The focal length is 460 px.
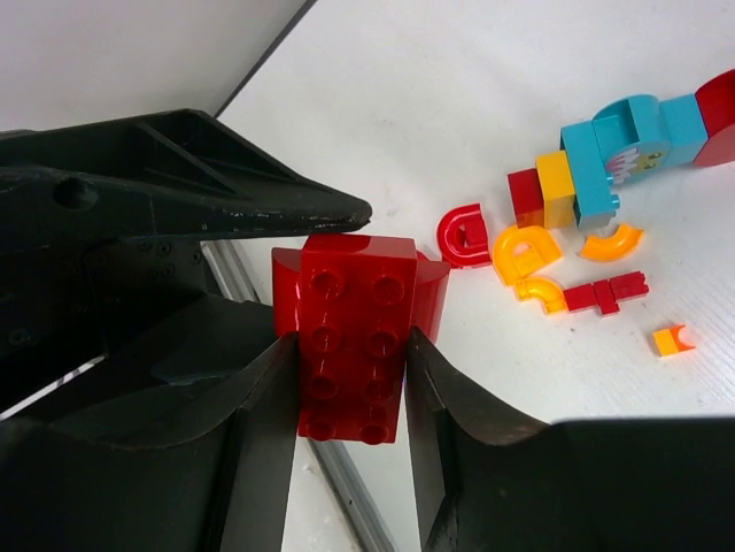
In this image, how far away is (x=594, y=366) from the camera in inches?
12.40

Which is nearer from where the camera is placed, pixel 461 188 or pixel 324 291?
pixel 324 291

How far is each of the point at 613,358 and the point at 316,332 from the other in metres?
0.26

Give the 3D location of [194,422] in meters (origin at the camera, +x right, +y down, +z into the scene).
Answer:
(-0.029, 0.024, 0.075)

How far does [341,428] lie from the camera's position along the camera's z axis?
0.458ft

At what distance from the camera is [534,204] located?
308 millimetres

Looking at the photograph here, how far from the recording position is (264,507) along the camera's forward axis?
90 millimetres

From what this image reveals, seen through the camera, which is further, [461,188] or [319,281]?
[461,188]

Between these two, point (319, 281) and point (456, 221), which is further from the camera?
point (456, 221)

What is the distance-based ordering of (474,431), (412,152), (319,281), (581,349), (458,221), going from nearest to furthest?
(474,431), (319,281), (581,349), (458,221), (412,152)

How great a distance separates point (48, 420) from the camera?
13.0 centimetres

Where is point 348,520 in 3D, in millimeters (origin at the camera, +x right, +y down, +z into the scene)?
(-18, 208, 389)

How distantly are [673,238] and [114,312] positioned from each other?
33.2 cm

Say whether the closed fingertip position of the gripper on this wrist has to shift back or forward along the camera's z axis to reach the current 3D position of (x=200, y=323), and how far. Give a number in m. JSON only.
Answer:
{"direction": "forward", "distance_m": 0.027}

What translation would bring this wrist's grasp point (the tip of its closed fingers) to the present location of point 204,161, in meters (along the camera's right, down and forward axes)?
(-0.052, -0.060, 0.007)

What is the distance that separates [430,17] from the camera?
1.432 feet

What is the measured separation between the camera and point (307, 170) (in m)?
0.48

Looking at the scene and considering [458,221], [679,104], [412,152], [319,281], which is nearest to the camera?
[319,281]

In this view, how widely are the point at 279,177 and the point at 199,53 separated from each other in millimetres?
540

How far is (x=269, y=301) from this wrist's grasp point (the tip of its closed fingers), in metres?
0.34

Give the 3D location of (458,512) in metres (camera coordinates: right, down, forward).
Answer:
(0.012, 0.033, 0.063)

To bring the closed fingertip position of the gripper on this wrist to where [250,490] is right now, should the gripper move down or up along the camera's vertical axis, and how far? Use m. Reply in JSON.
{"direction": "down", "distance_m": 0.019}

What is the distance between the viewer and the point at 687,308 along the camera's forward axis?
0.963ft

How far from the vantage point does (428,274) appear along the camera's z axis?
5.64 inches

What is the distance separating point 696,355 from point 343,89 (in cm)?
39.2

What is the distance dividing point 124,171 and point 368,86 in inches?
14.35

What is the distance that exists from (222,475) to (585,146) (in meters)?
0.29
